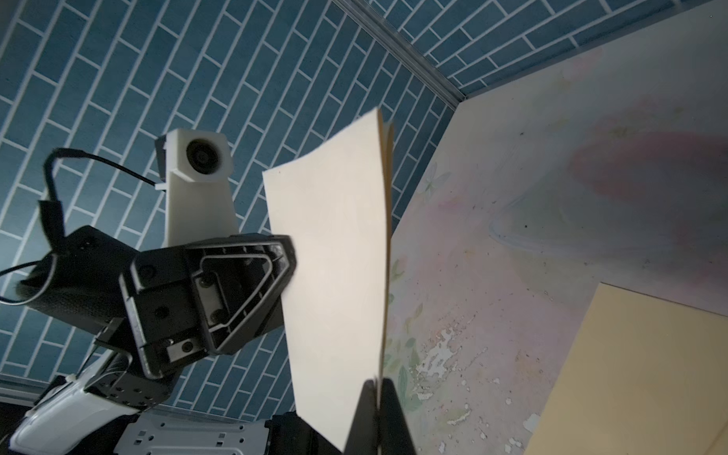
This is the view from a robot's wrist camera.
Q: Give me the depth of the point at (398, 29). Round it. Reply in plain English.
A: It's 65 cm away.
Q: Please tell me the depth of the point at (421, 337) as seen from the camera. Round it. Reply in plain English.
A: 44 cm, roughly.
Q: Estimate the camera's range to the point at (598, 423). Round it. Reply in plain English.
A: I'd say 21 cm.
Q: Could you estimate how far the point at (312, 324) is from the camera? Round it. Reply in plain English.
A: 13 cm or so.
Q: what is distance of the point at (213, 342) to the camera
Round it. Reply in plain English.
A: Around 16 cm.
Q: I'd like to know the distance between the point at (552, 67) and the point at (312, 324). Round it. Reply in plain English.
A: Around 56 cm.
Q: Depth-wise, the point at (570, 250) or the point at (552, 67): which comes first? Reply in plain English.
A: The point at (570, 250) is closer to the camera.
